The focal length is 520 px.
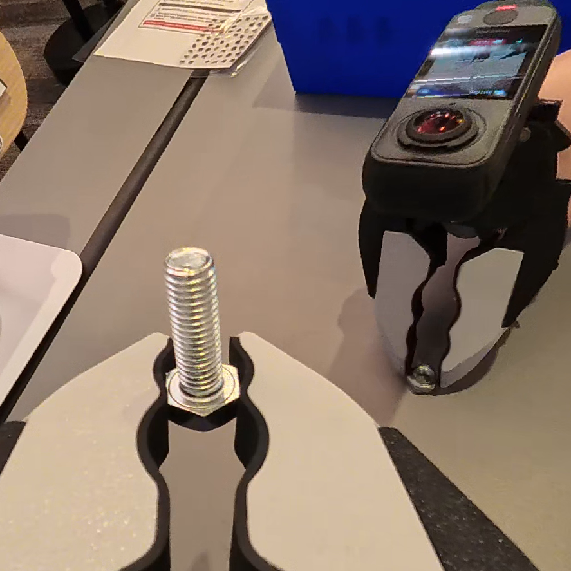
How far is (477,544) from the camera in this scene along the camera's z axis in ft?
0.241

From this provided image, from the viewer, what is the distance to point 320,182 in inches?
17.69

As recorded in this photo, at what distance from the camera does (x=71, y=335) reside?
40.1 centimetres

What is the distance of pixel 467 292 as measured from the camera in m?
0.290

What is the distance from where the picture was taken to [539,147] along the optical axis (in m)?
0.252

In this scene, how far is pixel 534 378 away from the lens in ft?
1.061
